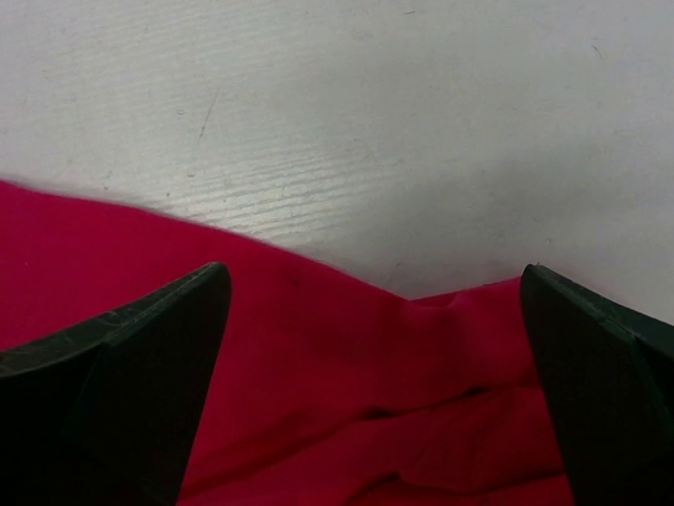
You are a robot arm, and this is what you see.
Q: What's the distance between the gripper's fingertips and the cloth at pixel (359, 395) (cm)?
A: Around 5.7 cm
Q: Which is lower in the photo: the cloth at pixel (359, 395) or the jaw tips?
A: The cloth at pixel (359, 395)
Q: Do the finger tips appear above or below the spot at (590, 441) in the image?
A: Above
